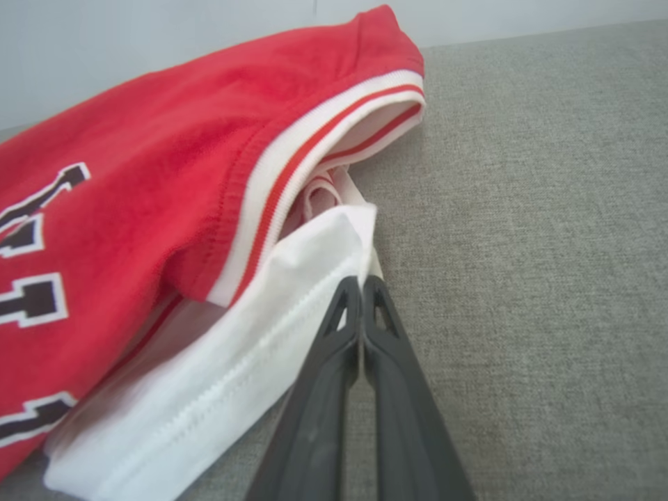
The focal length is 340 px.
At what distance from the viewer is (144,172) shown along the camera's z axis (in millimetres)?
105

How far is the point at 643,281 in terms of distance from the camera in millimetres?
102

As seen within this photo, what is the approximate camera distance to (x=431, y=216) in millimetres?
137

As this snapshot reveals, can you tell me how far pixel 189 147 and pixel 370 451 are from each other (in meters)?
0.105

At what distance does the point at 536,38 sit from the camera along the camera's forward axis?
216mm

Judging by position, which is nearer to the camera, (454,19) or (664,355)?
(664,355)

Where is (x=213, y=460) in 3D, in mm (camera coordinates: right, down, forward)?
(-35, 62, 103)

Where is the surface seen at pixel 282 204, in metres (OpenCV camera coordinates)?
(-0.016, -0.014, 0.109)

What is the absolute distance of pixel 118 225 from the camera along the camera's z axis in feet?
0.333

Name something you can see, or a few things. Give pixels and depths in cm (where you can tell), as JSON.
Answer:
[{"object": "white hem", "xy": [205, 376]}, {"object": "garment", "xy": [101, 208], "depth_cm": 10.1}]

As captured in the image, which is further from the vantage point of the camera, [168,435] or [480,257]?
[480,257]

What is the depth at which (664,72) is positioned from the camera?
164 millimetres

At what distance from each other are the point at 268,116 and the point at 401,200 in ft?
0.205

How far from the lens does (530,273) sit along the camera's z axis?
0.113 m

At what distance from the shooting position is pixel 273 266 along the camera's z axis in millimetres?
105

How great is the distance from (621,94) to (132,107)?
0.229 meters

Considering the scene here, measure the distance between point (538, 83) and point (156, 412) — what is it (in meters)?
0.229

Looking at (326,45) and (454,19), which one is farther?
(454,19)
